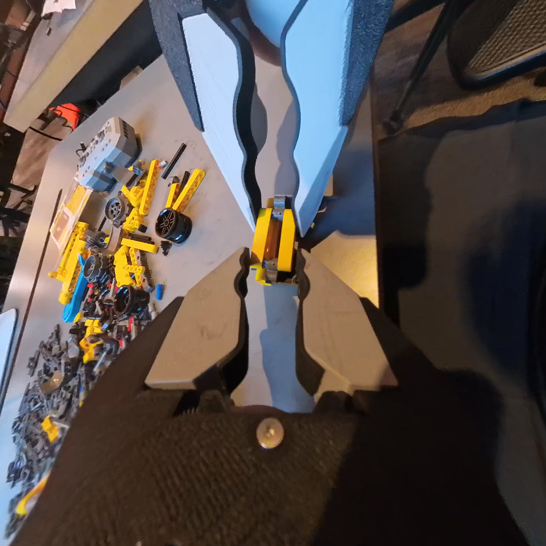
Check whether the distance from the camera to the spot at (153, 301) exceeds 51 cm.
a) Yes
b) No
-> b
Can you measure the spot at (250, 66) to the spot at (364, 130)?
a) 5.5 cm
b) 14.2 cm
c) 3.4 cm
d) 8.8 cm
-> d
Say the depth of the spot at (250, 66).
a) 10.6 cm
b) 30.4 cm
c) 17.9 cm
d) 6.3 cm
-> a
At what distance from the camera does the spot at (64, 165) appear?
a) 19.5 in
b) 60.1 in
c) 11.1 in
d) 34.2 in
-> a
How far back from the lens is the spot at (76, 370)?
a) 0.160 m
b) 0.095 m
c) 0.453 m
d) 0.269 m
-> d
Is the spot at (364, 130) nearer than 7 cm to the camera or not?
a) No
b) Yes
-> a
